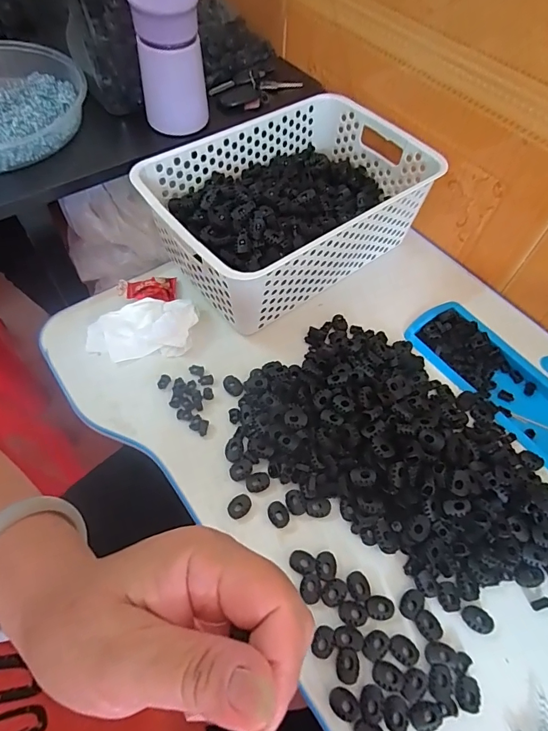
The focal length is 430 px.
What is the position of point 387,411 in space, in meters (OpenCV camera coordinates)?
(0.103, 0.042, 0.387)

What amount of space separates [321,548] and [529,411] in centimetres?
28.4

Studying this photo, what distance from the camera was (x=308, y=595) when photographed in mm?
341

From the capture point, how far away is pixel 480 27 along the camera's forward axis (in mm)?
417

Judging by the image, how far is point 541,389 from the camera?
18.87 inches

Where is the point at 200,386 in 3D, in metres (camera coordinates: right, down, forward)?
(-0.076, 0.022, 0.440)

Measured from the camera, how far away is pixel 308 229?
46.1cm

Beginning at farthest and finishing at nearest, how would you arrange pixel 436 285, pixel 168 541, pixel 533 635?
pixel 436 285
pixel 533 635
pixel 168 541

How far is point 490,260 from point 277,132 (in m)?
0.315

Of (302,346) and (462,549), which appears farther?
(302,346)

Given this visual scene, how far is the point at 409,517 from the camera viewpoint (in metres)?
0.360

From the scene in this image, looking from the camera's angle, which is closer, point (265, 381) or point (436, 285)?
point (265, 381)

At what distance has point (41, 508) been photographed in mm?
228

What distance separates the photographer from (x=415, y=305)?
51.8 centimetres

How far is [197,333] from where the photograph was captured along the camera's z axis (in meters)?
0.477

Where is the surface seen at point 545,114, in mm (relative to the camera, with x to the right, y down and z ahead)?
(260, -241, 408)

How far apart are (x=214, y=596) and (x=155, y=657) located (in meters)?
0.025

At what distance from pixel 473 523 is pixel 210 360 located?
29.1 centimetres

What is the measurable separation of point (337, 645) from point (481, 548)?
142 millimetres

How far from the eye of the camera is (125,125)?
1.722 feet

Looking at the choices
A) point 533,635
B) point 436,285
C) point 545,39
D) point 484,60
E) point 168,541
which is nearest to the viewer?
point 168,541

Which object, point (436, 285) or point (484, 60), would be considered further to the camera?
point (436, 285)

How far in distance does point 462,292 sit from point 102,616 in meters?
0.520
